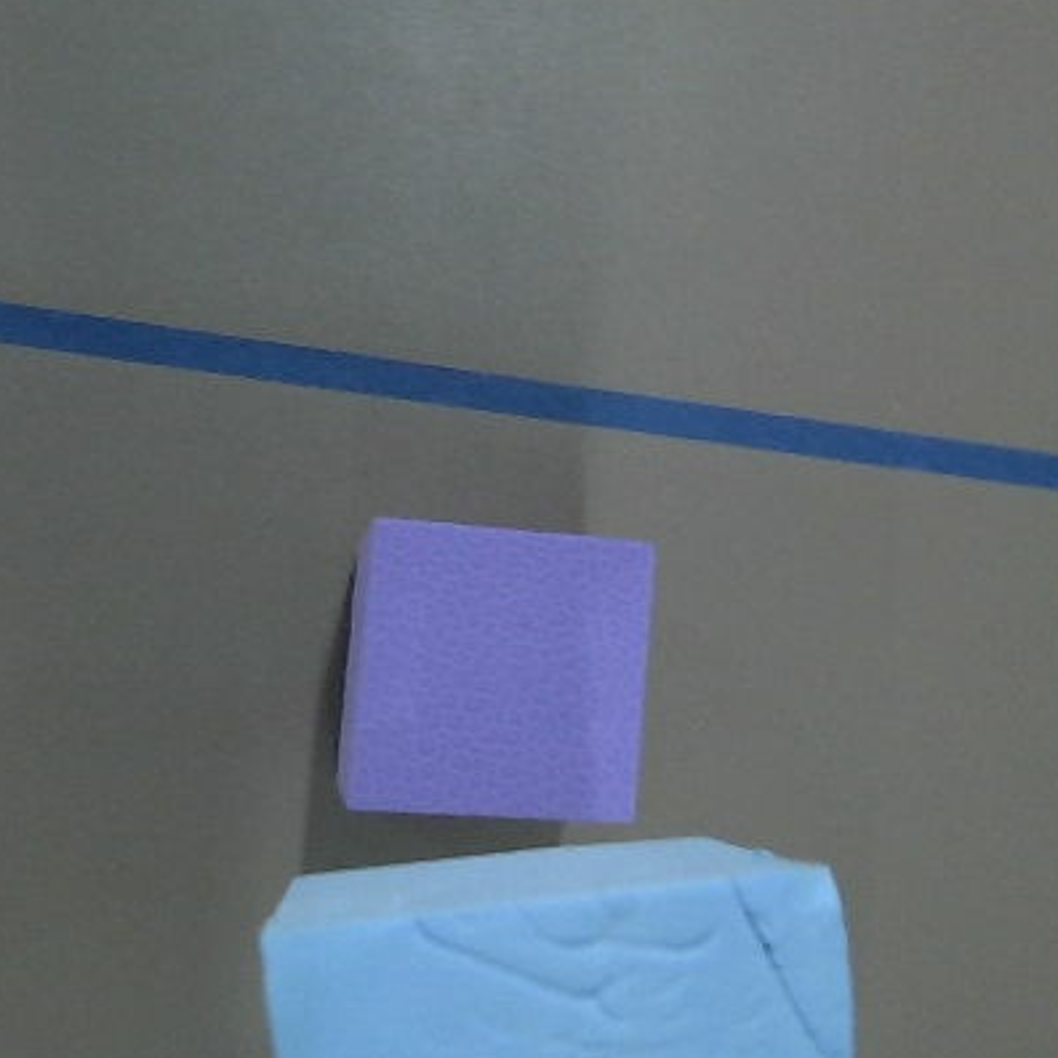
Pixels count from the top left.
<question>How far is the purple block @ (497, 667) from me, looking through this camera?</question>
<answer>25.9 cm.</answer>
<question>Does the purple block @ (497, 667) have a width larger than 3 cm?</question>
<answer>Yes.</answer>
